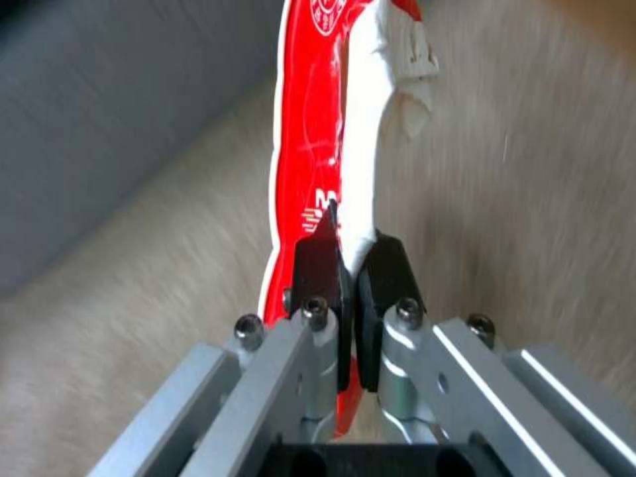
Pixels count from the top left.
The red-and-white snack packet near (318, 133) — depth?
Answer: 13.8 centimetres
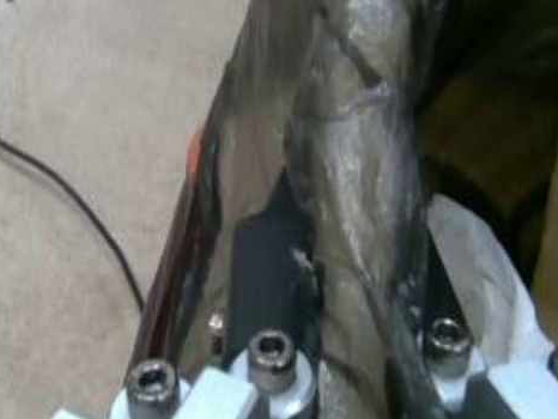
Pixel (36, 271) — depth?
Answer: 57.3 centimetres
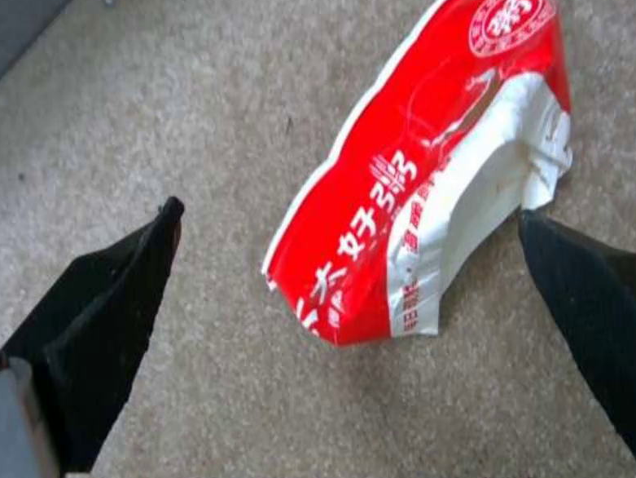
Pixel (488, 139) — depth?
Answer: 13.5 centimetres
